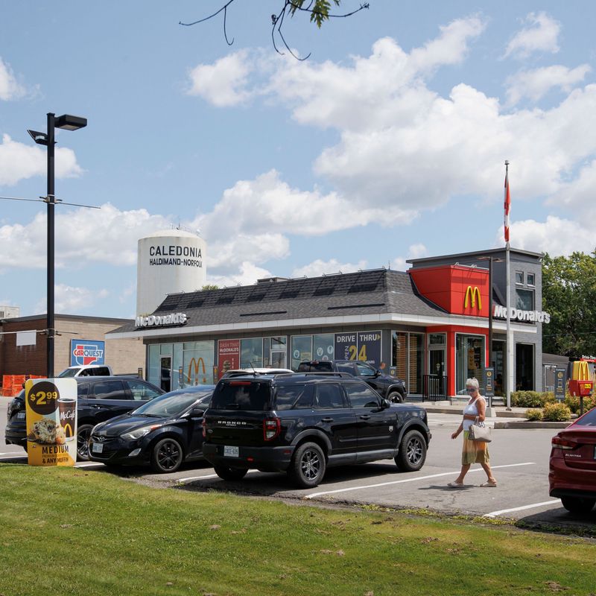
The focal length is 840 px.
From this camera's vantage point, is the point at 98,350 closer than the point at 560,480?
No

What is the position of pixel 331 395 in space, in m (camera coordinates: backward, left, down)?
(-13.78, -0.56, 1.62)

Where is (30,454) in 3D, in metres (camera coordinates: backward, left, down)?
(-14.81, 4.75, 2.77)

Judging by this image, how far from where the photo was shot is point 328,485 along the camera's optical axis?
13398 millimetres

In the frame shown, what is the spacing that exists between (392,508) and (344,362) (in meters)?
18.9

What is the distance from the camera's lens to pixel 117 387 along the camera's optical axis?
1833cm

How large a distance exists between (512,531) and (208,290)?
42.3 m

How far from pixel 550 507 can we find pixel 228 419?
5.00 meters

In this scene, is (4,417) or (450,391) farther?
(450,391)

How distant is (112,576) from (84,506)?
365 centimetres

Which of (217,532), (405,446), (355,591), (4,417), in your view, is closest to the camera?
(355,591)

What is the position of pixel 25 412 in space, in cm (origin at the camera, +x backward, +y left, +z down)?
(-1625, 529, 222)

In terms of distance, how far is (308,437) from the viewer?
1312 centimetres

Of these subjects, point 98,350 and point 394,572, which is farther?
point 98,350

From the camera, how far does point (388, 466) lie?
1563 centimetres

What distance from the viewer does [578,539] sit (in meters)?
8.99

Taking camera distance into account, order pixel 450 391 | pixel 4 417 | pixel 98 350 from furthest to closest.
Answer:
pixel 98 350 → pixel 450 391 → pixel 4 417

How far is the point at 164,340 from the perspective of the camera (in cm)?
4966

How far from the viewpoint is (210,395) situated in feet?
52.6

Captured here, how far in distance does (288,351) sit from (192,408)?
89.2 feet

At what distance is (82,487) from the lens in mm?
12039

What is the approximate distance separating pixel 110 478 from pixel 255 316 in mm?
30725

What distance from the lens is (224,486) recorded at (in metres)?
13.4
